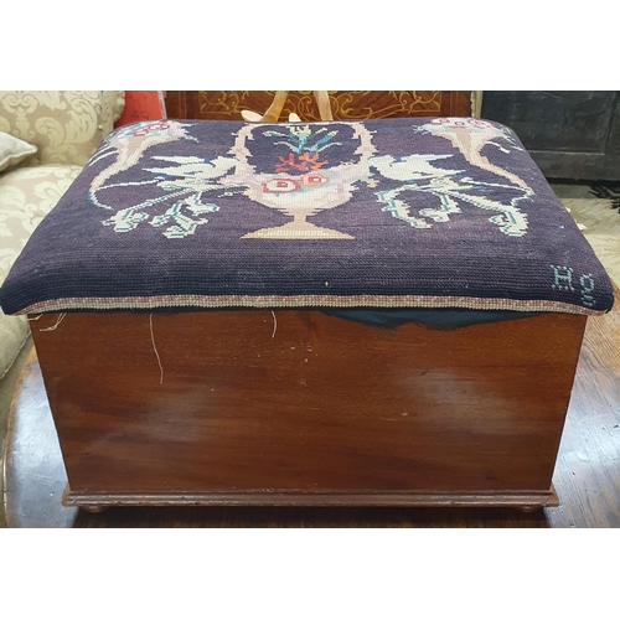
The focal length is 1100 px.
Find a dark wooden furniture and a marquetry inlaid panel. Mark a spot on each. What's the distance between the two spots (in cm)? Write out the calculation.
Dark wooden furniture: pixel (305, 407), depth ≈ 105.9 cm
Marquetry inlaid panel: pixel (310, 108), depth ≈ 184.3 cm
Gap in the image plane ≈ 43.1 cm
Depth gap = 184.3 - 105.9 = 78.4 cm
Distance = √(gap in the image plane² + depth gap²) = √(43.1² + 78.4²) = 89.5 cm
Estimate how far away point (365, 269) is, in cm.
99.5
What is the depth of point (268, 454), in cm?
107.9
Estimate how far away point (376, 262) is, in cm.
99.8
